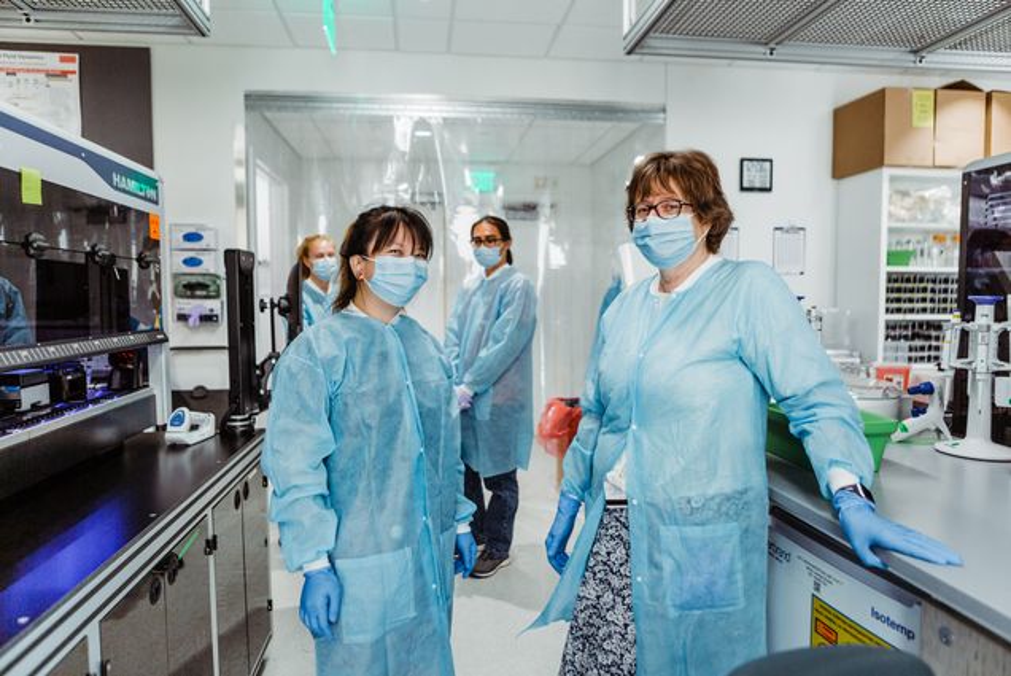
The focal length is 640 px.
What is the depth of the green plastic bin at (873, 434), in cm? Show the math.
Opposite edges: (766, 421), (896, 431)
True size ≈ 29.7 cm
Apparent size = √((896 − 766)² + (431 − 421)²) = 130 px
Distance from the camera = focal length × true size ÷ apparent size = 640 × 29.7 ÷ 130 = 146.2 cm
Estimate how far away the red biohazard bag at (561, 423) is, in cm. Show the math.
Opposite edges: (571, 397), (550, 455)
True size ≈ 37.3 cm
Apparent size = √((571 − 550)² + (455 − 397)²) = 62 px
Distance from the camera = focal length × true size ÷ apparent size = 640 × 37.3 ÷ 62 = 385.0 cm
